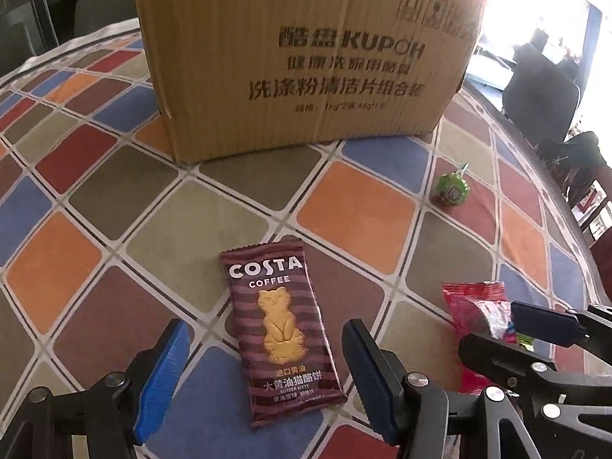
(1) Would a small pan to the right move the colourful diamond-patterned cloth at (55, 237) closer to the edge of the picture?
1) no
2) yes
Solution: 2)
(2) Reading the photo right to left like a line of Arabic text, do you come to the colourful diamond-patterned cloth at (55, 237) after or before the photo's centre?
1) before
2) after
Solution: 2)
